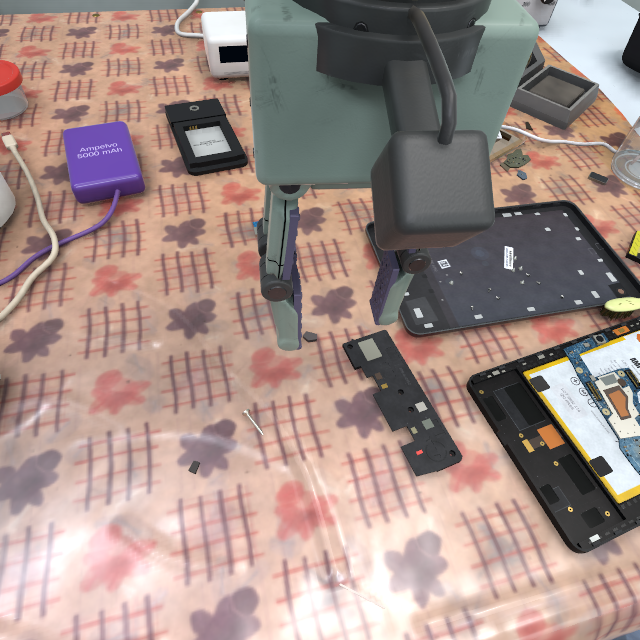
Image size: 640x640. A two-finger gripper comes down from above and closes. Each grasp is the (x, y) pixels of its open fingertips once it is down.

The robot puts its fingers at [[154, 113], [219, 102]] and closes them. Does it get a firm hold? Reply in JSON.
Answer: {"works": false, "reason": "slips"}

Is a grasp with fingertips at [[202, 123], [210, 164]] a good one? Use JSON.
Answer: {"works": false, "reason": "too_narrow"}

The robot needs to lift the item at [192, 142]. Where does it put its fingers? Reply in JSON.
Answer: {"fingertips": [[164, 144], [241, 131]]}

